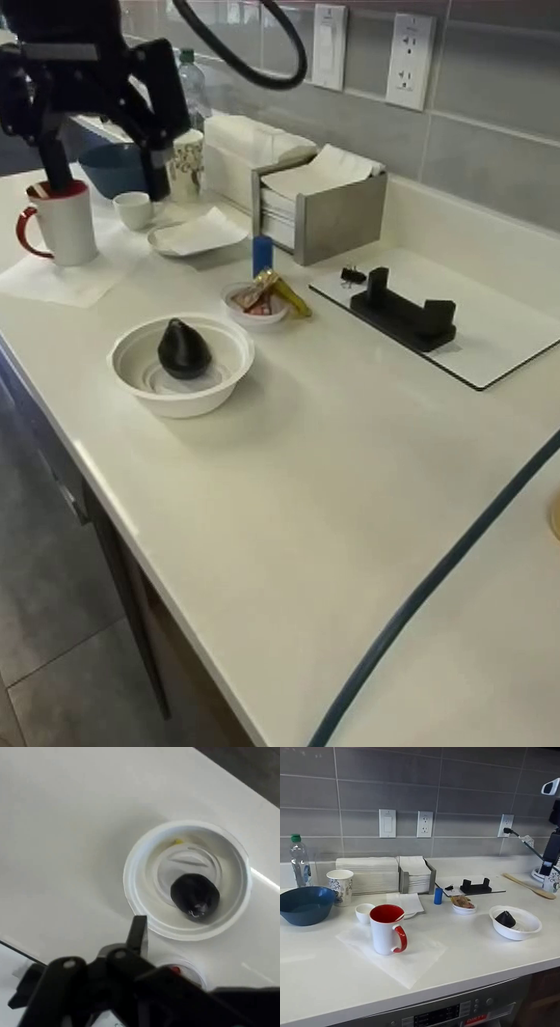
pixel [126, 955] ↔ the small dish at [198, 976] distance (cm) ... 33.2
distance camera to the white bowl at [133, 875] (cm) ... 34.9
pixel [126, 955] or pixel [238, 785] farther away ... pixel [238, 785]
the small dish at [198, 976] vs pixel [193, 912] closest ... pixel [193, 912]
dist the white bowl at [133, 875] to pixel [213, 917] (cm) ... 11.8
